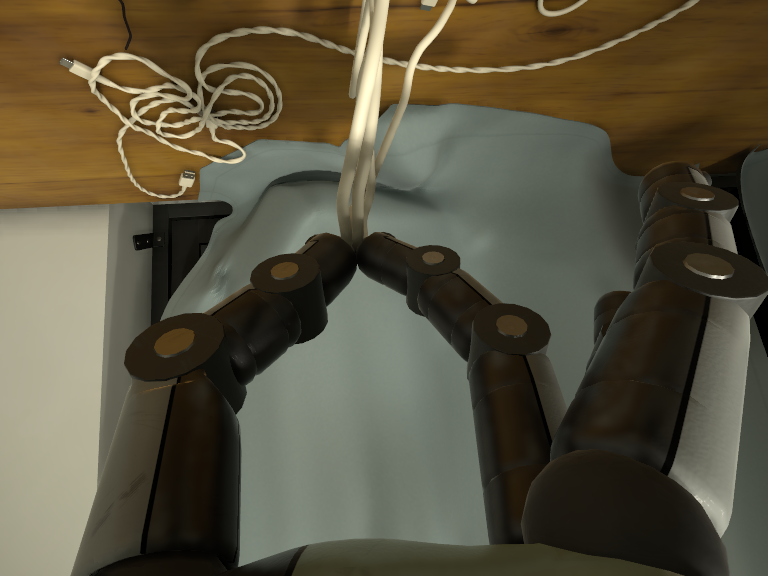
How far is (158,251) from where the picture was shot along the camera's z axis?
67.4cm

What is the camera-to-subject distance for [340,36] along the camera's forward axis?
31.9cm

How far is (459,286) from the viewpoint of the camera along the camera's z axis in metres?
0.10

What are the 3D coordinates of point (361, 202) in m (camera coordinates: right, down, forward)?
(-0.007, -0.026, 0.120)

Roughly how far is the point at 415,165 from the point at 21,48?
353 millimetres

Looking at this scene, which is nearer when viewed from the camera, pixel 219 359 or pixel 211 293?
pixel 219 359

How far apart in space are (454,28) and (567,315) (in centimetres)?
35.2

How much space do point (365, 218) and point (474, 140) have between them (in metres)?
0.37

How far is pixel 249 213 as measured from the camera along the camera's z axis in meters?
0.53

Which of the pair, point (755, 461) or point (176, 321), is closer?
point (176, 321)

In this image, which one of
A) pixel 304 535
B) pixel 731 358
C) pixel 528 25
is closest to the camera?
pixel 731 358

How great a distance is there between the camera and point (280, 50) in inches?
12.85

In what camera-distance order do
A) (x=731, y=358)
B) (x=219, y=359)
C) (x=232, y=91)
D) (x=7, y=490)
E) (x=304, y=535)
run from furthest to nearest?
1. (x=7, y=490)
2. (x=304, y=535)
3. (x=232, y=91)
4. (x=219, y=359)
5. (x=731, y=358)

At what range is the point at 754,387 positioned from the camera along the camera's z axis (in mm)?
536

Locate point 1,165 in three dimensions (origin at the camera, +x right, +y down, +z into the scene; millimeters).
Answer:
(-421, -135, 439)

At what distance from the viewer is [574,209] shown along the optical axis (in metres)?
0.52

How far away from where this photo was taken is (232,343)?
0.09 m

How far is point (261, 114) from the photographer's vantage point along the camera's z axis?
1.315 ft

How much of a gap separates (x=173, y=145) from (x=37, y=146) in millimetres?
133

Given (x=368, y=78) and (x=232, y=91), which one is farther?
(x=232, y=91)

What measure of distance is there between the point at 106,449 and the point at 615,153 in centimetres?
78.0

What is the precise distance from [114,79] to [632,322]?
1.394ft

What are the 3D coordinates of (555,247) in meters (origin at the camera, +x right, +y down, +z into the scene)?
(0.224, -0.053, 0.522)
